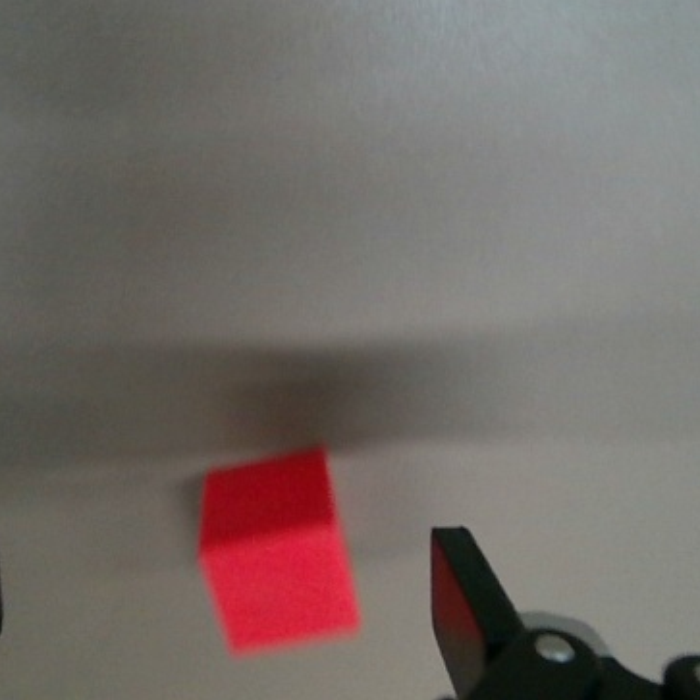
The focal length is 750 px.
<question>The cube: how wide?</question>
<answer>3.6 centimetres.</answer>
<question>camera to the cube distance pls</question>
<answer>18.4 centimetres.</answer>
